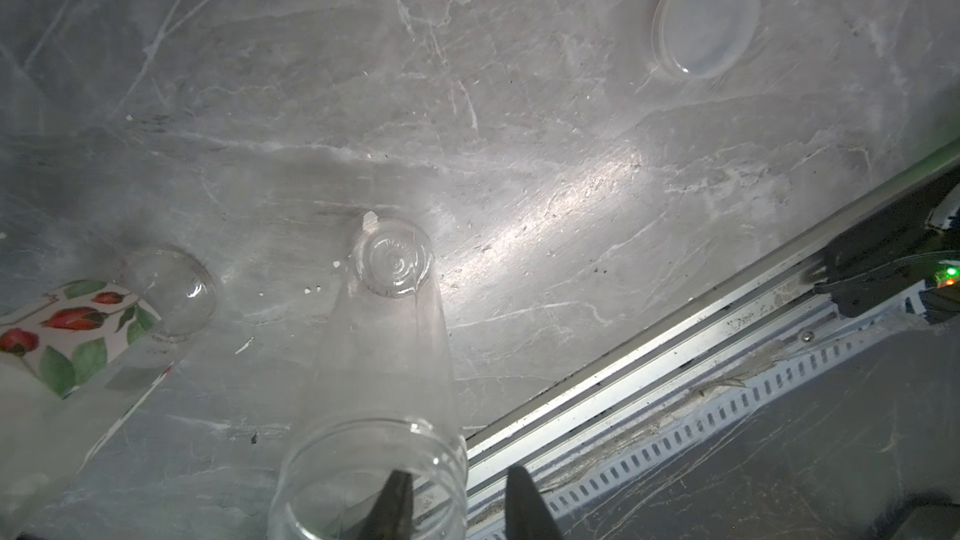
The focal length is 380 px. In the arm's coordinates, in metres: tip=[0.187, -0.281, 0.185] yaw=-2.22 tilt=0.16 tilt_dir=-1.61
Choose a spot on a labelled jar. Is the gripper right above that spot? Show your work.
Labelled jar: at (70, 341)
Spot straight below the gripper: (432, 253)
Offset right in the image ≈ -0.163 m
Offset up in the image ≈ -0.004 m
Image right, in the arm's axes = (cos(yaw), sin(yaw)) = (cos(-2.22), sin(-2.22)) = (-0.605, -0.797)
Image up, in the arm's axes = (-sin(yaw), cos(yaw)) = (0.797, -0.605)
Move = offset right · image right + offset up · image up = -0.163 · (-0.605, -0.797) + (-0.004) · (0.797, -0.605) = (0.095, 0.132) m
Goal = tip + move = (0.187, -0.281) + (0.095, 0.132) = (0.282, -0.149) m
Length of the move = √(0.095² + 0.132²) = 0.163 m
Lined up (within 0.02 m)? 0.163 ≥ 0.02, so no
